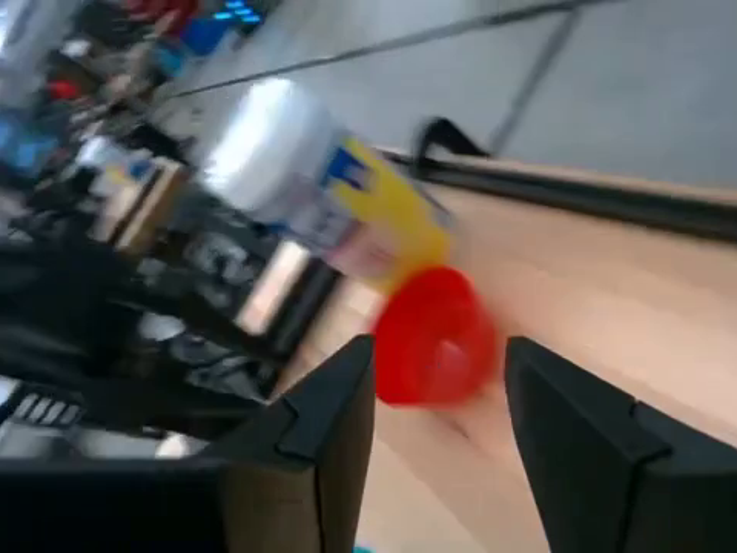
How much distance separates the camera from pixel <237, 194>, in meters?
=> 0.378
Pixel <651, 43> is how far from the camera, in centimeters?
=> 154.8
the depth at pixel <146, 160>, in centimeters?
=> 189.5
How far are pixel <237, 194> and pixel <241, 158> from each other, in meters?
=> 0.027
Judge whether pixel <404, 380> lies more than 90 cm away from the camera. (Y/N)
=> N.
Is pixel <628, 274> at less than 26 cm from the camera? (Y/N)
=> N.
